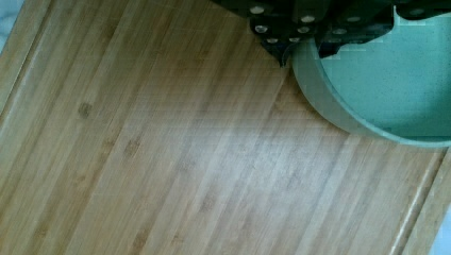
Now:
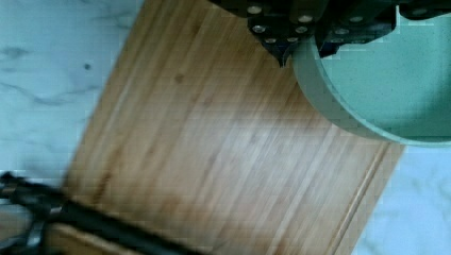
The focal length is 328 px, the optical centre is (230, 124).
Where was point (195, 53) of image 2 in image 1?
[109, 70]
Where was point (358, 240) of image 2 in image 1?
out of view
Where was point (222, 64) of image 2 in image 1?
[154, 85]
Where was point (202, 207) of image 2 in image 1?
out of view
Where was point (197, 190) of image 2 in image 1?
out of view
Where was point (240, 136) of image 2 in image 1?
[186, 200]
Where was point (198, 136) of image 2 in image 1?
[118, 203]
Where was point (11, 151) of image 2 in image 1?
out of view
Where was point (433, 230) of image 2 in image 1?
out of view
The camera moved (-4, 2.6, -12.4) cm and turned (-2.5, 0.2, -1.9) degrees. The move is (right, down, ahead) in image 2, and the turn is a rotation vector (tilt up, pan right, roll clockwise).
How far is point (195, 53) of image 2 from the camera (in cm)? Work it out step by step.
Same point in image 1: (109, 70)
Lens distortion: small
Corrected for the turn = (109, 70) rotated by (2.5, -0.2, 1.9) degrees = (109, 51)
Shift in x = 109 - 195 = -86 px
Pixels from centre = 109 - 230 = -121 px
Depth = (focal length · move right - pixels from centre · move ahead) / shift = (328 · (-4) - (-121) · (-12.4)) / (-86) = (-1312 - 1500.4) / (-86) = -2812.4 / (-86) = 32.7 cm
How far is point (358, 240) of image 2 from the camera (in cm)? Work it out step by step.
Same point in image 1: out of view, so can't triangulate
Depth by eye ≈ 35.3 cm
